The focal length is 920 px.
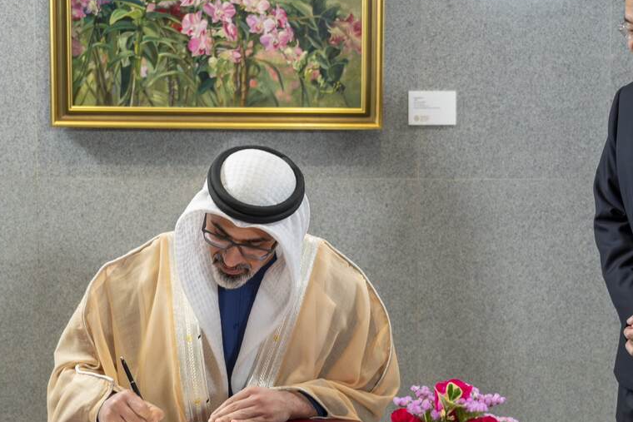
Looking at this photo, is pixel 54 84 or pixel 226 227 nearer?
pixel 226 227

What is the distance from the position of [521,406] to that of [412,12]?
1.47 m

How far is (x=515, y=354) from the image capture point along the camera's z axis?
3.31 m

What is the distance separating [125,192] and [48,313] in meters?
0.52

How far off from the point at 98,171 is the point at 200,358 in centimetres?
125

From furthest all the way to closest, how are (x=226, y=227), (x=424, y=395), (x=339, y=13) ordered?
(x=339, y=13)
(x=226, y=227)
(x=424, y=395)

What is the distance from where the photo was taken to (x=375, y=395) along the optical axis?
2.27m

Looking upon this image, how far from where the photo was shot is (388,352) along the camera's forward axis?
2380mm

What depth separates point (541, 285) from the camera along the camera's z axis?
10.8 feet

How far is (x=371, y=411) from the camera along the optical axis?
2254 mm

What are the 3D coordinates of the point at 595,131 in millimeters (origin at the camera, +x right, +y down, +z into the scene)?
(987, -283, 3241)

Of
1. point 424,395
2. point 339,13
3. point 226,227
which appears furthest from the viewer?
point 339,13

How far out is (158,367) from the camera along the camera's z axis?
228cm

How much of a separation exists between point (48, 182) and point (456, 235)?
1.46 metres

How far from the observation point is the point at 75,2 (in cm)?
319

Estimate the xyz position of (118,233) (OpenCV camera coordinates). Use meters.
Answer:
(-0.70, 0.08, 3.30)

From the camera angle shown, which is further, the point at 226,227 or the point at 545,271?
the point at 545,271

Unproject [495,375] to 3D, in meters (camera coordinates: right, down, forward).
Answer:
(0.65, 0.60, 3.32)

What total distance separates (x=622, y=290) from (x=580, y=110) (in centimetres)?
105

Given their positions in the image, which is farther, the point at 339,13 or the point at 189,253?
the point at 339,13

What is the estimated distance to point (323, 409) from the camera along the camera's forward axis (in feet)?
7.02

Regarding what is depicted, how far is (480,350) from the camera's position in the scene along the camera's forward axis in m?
3.31

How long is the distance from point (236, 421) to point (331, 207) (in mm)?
1405
